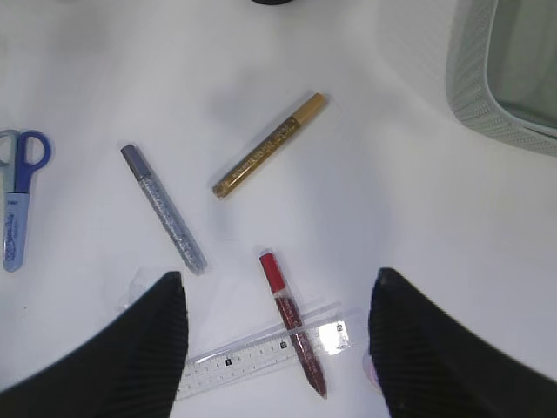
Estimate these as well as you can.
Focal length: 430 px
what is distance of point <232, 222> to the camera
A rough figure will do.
38 cm
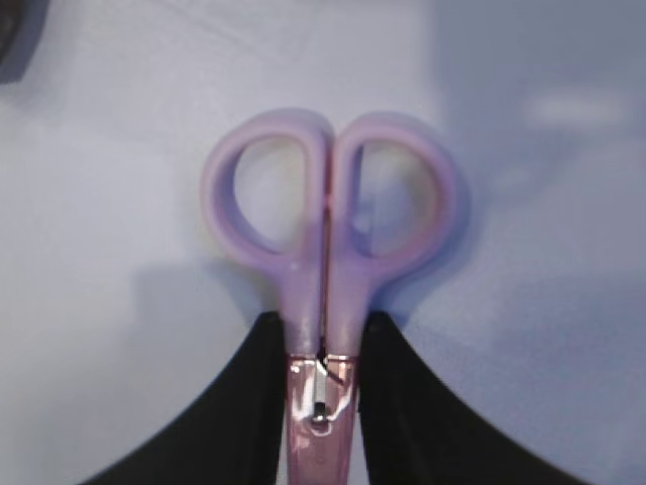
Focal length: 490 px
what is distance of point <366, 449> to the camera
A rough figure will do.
11 cm
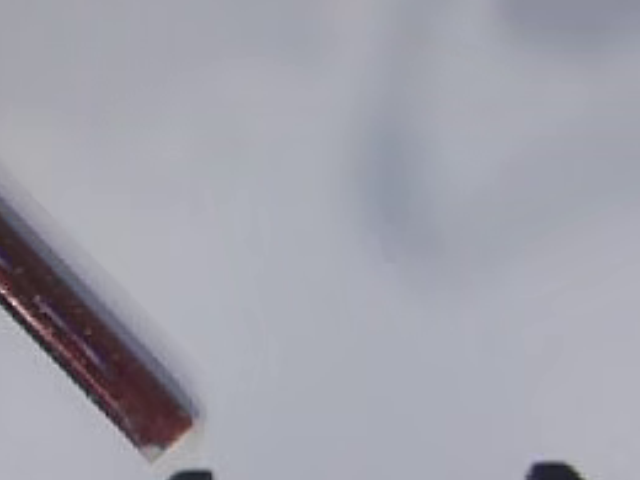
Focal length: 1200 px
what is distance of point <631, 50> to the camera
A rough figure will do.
25 cm
